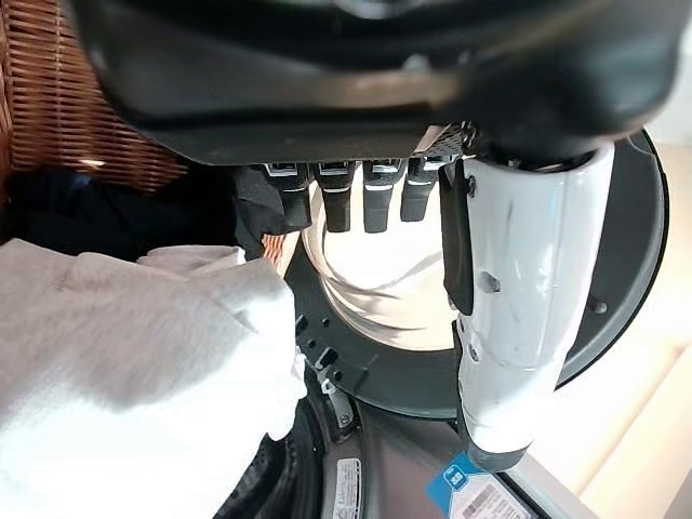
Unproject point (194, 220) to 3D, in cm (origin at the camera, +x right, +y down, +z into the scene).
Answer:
(-13.0, -2.7, 28.4)

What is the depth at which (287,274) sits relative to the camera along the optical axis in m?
0.360

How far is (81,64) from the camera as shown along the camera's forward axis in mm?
221

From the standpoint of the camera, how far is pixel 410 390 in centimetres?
27.2

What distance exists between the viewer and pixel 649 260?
223 mm

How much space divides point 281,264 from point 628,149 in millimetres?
295

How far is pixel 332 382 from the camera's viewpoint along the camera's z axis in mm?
319

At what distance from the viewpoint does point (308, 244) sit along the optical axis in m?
0.330

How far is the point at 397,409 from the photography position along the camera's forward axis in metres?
0.272

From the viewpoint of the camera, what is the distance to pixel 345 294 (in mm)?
326

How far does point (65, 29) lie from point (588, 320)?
374mm

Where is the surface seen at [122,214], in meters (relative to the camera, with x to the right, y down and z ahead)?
(-0.164, -0.028, 0.248)

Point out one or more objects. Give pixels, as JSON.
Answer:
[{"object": "cloth", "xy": [131, 368]}]
